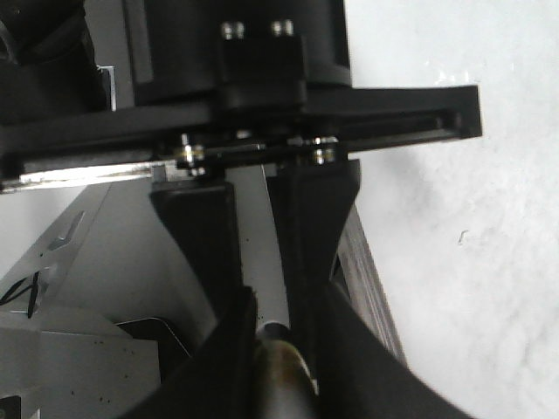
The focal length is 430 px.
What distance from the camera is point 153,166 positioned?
5.22 inches

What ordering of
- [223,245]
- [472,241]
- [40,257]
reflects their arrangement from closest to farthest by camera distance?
[223,245] < [472,241] < [40,257]

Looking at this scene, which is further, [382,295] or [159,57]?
[382,295]

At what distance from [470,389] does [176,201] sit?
17.8 centimetres

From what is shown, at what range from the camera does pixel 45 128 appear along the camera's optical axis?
0.11 m

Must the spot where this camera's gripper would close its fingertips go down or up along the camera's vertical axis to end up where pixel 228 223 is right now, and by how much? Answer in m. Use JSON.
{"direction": "up", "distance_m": 0.025}

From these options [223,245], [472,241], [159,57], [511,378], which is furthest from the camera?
[472,241]

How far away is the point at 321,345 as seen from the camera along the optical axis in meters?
0.08

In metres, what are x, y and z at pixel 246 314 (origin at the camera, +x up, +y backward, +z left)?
(-0.025, -0.095, 0.008)

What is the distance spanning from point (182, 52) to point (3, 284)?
397 millimetres

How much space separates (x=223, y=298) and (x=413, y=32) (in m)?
0.23

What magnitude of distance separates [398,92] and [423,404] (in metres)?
0.09

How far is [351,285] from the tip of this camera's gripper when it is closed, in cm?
15.5

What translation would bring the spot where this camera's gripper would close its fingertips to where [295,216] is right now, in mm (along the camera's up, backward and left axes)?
(27, -17, -3)

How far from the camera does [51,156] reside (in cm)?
11.9

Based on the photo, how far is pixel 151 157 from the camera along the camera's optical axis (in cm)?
13.0

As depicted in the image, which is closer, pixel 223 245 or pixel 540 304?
pixel 223 245

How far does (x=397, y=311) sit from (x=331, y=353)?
0.591 feet

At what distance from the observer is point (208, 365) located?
0.248ft

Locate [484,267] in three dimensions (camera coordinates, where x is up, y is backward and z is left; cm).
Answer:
(-3.5, -22.4, -10.5)

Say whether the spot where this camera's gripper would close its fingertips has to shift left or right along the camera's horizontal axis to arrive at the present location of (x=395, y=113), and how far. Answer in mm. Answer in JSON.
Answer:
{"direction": "right", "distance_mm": 34}

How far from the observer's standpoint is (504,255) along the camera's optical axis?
21.9 centimetres

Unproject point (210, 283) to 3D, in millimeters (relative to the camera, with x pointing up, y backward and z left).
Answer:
(-27, -141, 24)

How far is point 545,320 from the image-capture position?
20.1 centimetres

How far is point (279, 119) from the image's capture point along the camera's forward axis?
12.2 cm

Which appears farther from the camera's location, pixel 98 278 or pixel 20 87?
pixel 98 278

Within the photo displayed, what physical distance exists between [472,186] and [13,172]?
0.707ft
